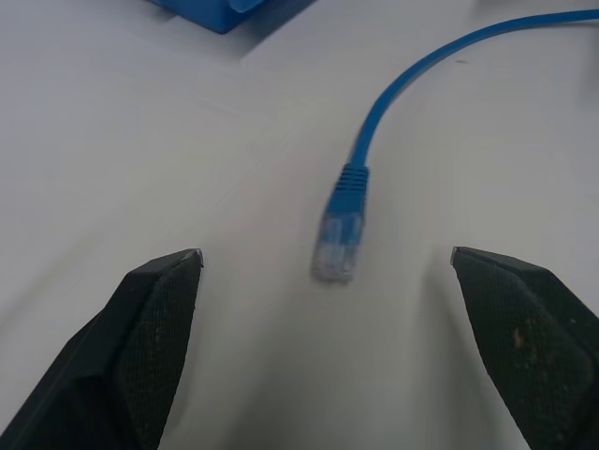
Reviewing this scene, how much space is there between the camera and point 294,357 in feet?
0.338

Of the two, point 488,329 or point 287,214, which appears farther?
point 287,214

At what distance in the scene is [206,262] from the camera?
0.117 metres

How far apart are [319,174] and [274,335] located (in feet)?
0.196

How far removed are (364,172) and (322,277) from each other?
0.131 feet

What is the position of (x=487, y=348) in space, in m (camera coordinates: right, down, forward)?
(0.042, 0.027, 0.082)

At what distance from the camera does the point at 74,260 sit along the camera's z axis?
0.118 m

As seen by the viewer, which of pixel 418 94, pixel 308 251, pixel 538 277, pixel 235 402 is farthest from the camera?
pixel 418 94

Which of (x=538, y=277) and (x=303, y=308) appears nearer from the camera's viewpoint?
(x=538, y=277)

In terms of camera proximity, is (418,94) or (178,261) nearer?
(178,261)

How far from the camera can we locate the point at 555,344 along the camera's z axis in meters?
0.062

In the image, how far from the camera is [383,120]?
0.492 feet

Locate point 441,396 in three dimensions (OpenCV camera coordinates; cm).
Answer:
(3.7, 4.5, 9.7)

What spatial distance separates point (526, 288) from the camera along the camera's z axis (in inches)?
2.76

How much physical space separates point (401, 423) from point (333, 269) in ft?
0.146

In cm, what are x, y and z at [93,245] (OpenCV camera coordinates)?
(-6.8, 0.6, 12.0)

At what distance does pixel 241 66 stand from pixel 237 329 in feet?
0.413

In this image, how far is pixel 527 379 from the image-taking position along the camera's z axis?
6.8cm

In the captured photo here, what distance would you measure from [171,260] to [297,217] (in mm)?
50

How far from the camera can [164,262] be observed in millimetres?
86

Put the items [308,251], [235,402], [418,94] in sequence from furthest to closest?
[418,94]
[308,251]
[235,402]

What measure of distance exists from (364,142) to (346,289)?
5.8 centimetres

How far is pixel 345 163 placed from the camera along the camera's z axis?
135mm
